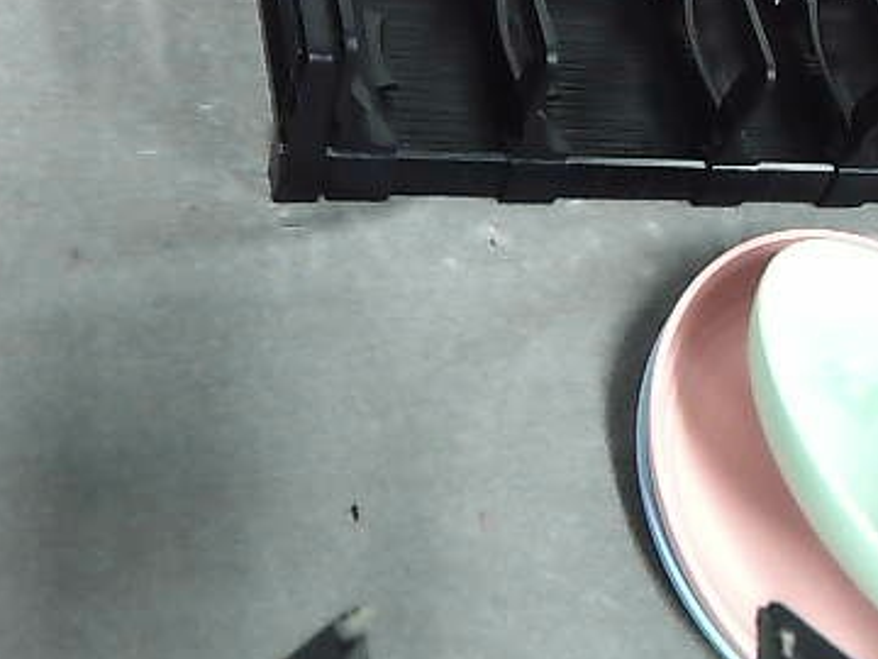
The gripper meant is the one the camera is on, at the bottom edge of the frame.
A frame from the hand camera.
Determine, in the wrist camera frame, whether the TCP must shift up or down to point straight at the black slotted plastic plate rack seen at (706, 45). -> up
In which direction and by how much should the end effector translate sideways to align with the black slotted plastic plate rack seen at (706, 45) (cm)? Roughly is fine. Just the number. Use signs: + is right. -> 6
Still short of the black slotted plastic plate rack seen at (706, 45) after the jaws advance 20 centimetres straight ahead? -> Yes
